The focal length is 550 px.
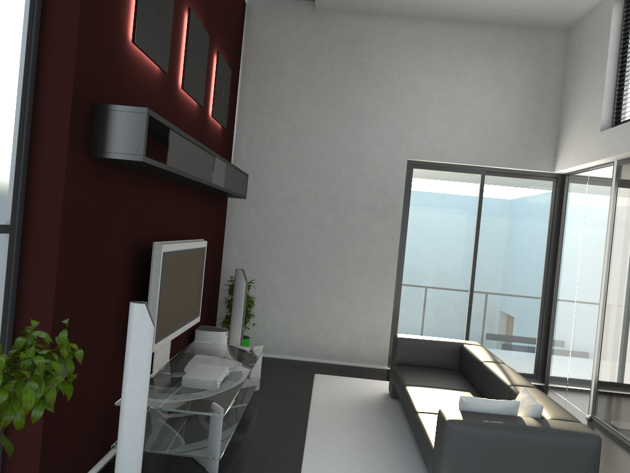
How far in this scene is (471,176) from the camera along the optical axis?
23.1 ft

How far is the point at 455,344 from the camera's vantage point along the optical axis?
566cm

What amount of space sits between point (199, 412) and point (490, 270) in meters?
4.67

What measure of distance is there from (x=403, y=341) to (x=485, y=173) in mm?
2683

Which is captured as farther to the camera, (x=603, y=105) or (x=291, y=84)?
(x=291, y=84)

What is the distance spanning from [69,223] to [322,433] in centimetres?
274

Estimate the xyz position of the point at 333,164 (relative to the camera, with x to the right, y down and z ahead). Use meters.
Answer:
(0.24, -0.93, 7.00)

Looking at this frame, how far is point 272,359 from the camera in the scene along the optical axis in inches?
272

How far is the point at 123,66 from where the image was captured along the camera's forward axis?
3401 millimetres

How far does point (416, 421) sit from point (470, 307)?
328 cm

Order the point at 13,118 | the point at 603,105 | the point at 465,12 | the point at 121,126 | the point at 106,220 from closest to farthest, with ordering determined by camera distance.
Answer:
the point at 13,118 → the point at 121,126 → the point at 106,220 → the point at 603,105 → the point at 465,12

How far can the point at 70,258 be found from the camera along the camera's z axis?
9.68 ft

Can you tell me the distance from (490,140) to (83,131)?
17.4 ft

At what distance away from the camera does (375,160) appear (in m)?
6.98

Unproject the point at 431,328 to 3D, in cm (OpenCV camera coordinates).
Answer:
(151, 119, 708)

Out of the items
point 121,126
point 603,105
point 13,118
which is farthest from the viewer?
point 603,105

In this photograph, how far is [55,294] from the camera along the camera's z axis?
282cm

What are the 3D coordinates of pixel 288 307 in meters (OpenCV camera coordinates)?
(-0.35, 0.91, 7.04)

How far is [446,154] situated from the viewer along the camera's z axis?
22.8 feet

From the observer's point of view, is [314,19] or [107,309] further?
[314,19]

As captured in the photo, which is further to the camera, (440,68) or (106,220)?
(440,68)

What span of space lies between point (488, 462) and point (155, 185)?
9.83ft

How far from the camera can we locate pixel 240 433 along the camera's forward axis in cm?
439
